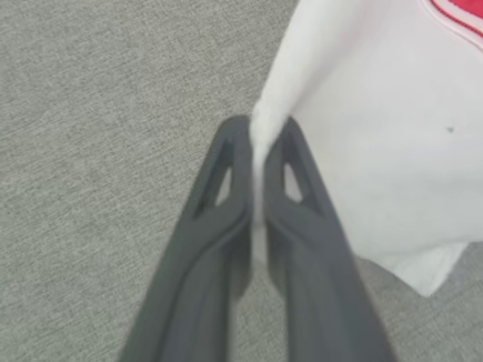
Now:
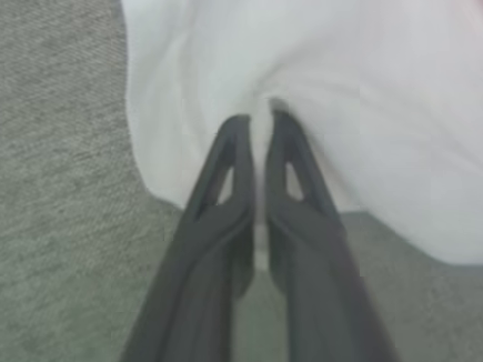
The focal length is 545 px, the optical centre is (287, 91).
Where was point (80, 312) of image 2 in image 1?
out of view
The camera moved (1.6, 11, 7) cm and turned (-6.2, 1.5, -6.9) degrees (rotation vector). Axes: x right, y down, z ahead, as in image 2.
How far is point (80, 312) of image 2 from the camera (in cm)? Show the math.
In image 1: out of view, so can't triangulate
Estimated depth ≈ 11.7 cm
